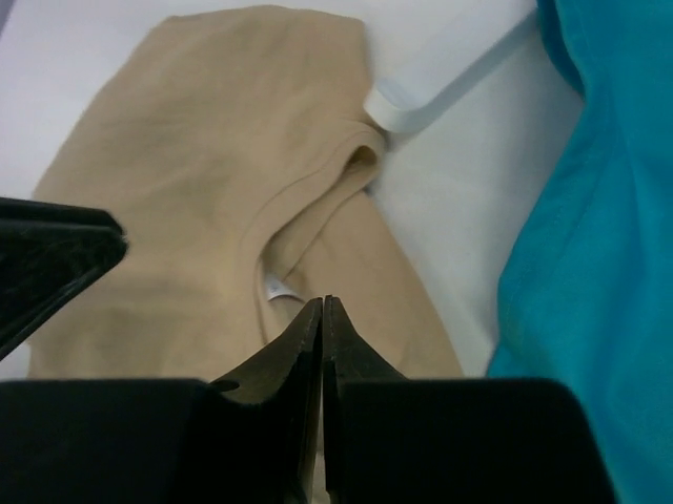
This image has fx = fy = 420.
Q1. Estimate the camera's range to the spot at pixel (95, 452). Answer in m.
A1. roughly 0.031 metres

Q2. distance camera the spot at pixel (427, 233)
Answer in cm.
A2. roughly 22.8 centimetres

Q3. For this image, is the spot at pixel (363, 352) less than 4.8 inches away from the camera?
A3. yes

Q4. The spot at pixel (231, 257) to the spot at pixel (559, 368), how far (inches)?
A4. roughly 7.2 inches

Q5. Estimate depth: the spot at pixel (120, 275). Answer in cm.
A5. roughly 26.4 centimetres

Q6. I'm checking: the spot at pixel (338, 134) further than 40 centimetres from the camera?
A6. no

